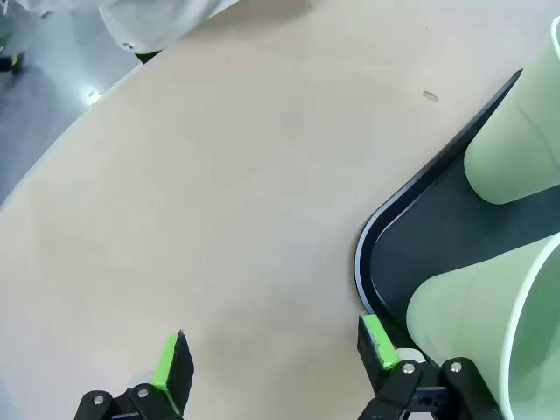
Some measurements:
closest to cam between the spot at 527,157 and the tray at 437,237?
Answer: The nearer one is the spot at 527,157.
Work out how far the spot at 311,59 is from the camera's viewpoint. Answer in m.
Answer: The camera is 0.285 m from the spot at 311,59.
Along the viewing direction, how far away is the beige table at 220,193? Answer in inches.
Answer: Its depth is about 10.4 in.
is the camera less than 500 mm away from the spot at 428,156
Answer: yes
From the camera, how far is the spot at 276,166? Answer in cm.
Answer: About 26.4 cm from the camera.
